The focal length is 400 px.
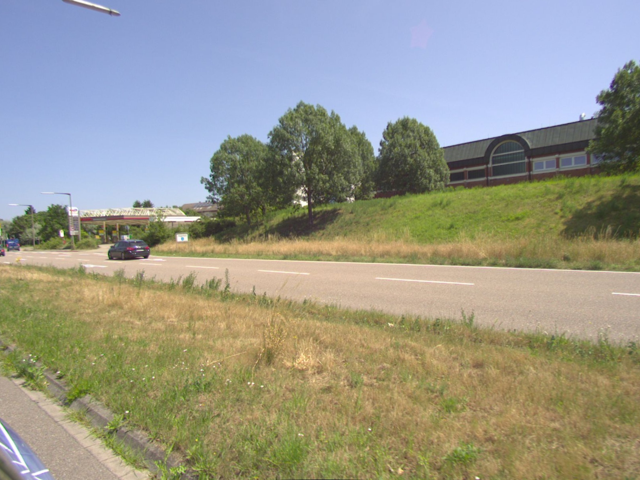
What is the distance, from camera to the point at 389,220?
2985 cm

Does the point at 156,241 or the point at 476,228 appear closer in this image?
the point at 476,228

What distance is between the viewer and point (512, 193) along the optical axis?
25585mm

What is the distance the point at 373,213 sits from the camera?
32.9 meters

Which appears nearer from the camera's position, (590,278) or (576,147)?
(590,278)

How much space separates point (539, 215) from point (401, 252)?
9.62 metres

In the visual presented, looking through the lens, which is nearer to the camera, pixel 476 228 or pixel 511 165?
pixel 476 228

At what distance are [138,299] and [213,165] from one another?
110 ft

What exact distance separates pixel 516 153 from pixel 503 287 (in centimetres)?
3599

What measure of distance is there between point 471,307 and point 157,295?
22.7 feet

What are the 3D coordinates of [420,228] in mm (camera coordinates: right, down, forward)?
(6595, -756, 26118)

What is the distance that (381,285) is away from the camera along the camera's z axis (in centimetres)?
1093

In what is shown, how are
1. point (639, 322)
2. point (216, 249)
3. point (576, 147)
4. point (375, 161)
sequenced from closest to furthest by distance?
1. point (639, 322)
2. point (216, 249)
3. point (576, 147)
4. point (375, 161)

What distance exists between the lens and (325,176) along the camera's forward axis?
33291 millimetres

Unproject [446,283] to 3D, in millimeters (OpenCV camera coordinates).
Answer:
(3341, 1113, 10510)

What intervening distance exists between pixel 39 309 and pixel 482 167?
42.8 meters

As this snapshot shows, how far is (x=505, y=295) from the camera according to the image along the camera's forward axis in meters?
8.54

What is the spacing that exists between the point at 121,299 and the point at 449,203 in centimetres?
2366

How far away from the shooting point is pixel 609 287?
28.4 ft

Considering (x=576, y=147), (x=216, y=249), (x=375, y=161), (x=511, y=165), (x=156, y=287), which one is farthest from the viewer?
(x=375, y=161)

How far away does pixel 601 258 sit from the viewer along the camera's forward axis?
12742 millimetres

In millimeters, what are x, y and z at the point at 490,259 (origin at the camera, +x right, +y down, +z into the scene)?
(6391, 689, 14908)

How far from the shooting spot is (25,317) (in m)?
7.67
